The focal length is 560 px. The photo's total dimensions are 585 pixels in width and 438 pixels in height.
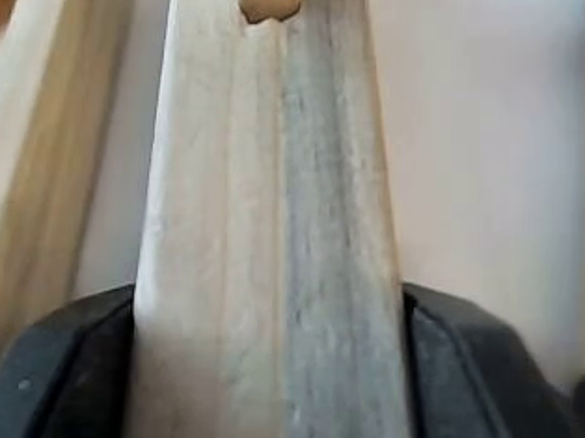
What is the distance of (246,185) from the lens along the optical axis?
96 millimetres

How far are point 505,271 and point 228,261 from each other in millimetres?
52

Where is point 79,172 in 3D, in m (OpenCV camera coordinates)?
(-0.044, -0.009, 0.119)

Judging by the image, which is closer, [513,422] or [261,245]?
[513,422]

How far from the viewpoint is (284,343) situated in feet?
0.26

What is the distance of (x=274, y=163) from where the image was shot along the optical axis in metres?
0.10

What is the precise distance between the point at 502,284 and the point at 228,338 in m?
0.05

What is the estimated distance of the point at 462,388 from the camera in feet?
0.21

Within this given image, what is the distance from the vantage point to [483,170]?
0.380 ft

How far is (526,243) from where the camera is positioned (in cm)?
10.6

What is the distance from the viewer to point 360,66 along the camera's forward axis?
0.11m

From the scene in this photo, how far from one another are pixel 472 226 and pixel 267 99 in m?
0.05

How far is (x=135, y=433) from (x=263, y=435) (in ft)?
0.06

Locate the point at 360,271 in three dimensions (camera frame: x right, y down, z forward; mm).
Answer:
(10, 8, 85)

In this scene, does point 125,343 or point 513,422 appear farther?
point 125,343

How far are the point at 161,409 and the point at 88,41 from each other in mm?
86

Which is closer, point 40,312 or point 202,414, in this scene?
point 202,414

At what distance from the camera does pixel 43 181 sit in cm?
10.6

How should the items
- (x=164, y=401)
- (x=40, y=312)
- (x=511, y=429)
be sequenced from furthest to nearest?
(x=40, y=312) → (x=164, y=401) → (x=511, y=429)

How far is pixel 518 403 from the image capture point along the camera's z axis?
0.06m

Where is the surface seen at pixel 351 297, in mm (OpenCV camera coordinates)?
(9, 12, 83)

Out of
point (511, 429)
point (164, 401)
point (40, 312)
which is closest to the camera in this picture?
point (511, 429)
